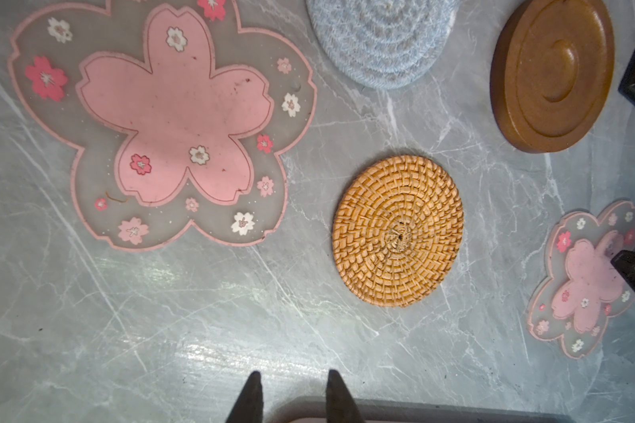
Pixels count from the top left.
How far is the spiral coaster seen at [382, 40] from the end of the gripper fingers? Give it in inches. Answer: Distance from the claw tips to the spiral coaster seen at [382, 40] is estimated at 7 inches.
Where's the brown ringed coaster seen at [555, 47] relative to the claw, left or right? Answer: To reach the brown ringed coaster seen at [555, 47], the hand has to go right.
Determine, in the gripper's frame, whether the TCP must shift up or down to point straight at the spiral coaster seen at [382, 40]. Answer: To aim directly at the spiral coaster seen at [382, 40], the end effector must shift, in its own frame, up.
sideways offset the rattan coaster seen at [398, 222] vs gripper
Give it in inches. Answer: The lateral offset of the rattan coaster seen at [398, 222] from the gripper fingertips is 3 inches to the right.
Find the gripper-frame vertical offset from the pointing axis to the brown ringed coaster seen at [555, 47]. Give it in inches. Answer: The up/down offset of the brown ringed coaster seen at [555, 47] from the tool axis, in gripper coordinates, is 4 inches up.
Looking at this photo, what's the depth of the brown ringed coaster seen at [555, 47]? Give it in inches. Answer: The camera depth at the brown ringed coaster seen at [555, 47] is 8 inches.
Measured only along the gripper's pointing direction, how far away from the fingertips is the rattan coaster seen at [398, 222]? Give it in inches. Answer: Counting only the direction the gripper points, the rattan coaster seen at [398, 222] is ahead of the jaw tips by 5 inches.
